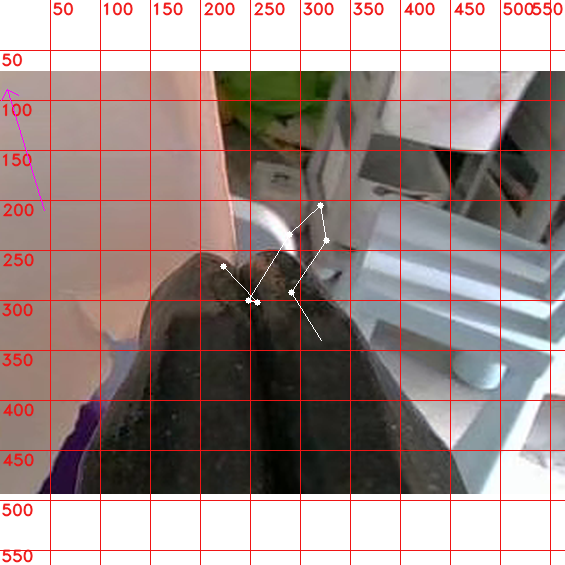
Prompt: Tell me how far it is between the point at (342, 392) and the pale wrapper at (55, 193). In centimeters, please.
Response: 8.0cm

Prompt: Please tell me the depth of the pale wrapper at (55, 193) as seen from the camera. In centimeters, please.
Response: 12.6cm

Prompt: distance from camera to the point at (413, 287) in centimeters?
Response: 104.4cm

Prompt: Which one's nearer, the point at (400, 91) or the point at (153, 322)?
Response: The point at (153, 322)

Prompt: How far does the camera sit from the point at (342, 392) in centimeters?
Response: 6.6cm

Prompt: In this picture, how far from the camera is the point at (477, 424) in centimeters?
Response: 111.3cm

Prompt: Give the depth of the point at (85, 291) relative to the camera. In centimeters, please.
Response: 13.4cm

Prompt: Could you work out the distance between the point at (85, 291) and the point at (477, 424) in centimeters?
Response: 104.7cm

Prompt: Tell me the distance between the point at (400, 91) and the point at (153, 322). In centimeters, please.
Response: 119.5cm

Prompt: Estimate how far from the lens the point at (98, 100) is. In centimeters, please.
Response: 11.9cm

